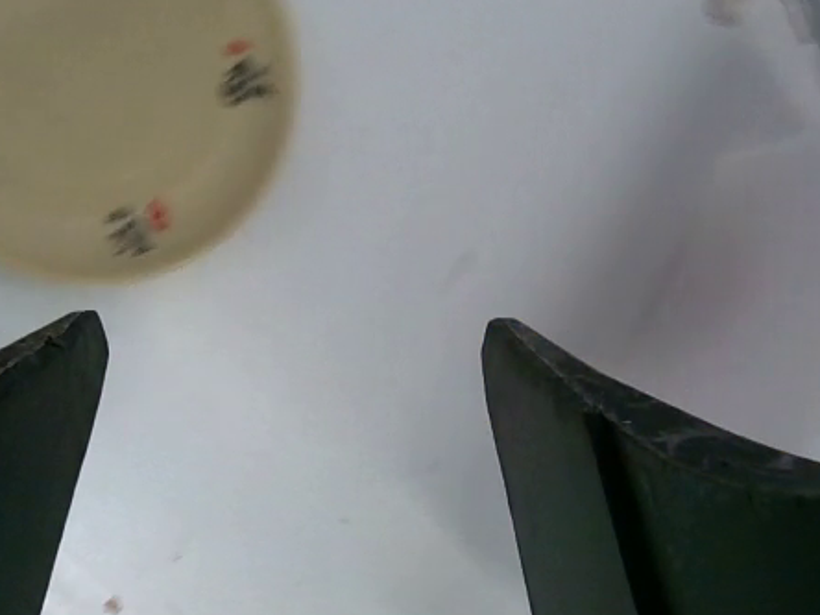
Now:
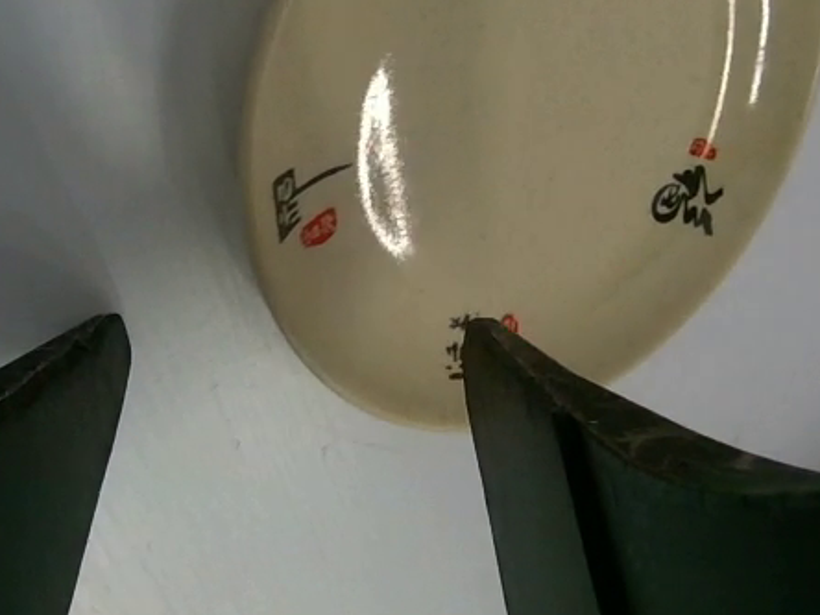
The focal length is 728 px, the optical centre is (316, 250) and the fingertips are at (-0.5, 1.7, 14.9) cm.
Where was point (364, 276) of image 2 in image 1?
[19, 204]
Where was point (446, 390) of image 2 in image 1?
[115, 261]
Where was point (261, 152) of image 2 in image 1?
out of view
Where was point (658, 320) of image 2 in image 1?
[267, 167]
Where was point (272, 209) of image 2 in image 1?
out of view
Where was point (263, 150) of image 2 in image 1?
out of view
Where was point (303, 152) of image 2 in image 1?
out of view
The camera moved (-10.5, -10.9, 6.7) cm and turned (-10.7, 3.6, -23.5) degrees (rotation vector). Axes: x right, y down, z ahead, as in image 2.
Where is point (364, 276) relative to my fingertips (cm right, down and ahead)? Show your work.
Match in image 1: (19, 204)
Lens distortion: small
With the camera's turn undone = (19, 204) rotated by (10.7, -3.6, 23.5) degrees = (26, -70)
Parallax in y = -70 - 276 = -346 px
Pixels from centre = -70 - 250 = -320 px
Depth = (focal length * move down - pixels from centre * move ahead) / parallax = (728 * (-10.9) - (-320) * 6.7) / (-346) = (-7935.2 - (-2144)) / (-346) = -5791.2 / (-346) = 16.7 cm
Right of the camera = (x - centre x) * depth / focal length = (364 - 316) * 16.7 / 728 = 1.1 cm
Down from the camera = (y - centre y) * depth / focal length = (276 - 250) * 16.7 / 728 = 0.6 cm
From the fingertips = (right, down, depth) - fingertips = (1.1, 0.6, 16.7) - (-0.5, 1.7, 14.9) = (1.6, -1.1, 1.8) cm
Between the fingers? no
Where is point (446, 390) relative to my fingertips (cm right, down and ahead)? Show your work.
Match in image 1: (115, 261)
Lens distortion: small
With the camera's turn undone = (115, 261) rotated by (10.7, -3.6, 23.5) degrees = (101, 31)
Parallax in y = 31 - 390 = -359 px
Pixels from centre = 31 - 250 = -219 px
Depth = (focal length * move down - pixels from centre * move ahead) / parallax = (728 * (-10.9) - (-219) * 6.7) / (-359) = (-7935.2 - (-1467.3)) / (-359) = -6467.9 / (-359) = 18.0 cm
Right of the camera = (x - centre x) * depth / focal length = (446 - 316) * 18.0 / 728 = 3.2 cm
Down from the camera = (y - centre y) * depth / focal length = (390 - 250) * 18.0 / 728 = 3.5 cm
From the fingertips = (right, down, depth) - fingertips = (3.2, 3.5, 18.0) - (-0.5, 1.7, 14.9) = (3.7, 1.8, 3.1) cm
Between the fingers? no
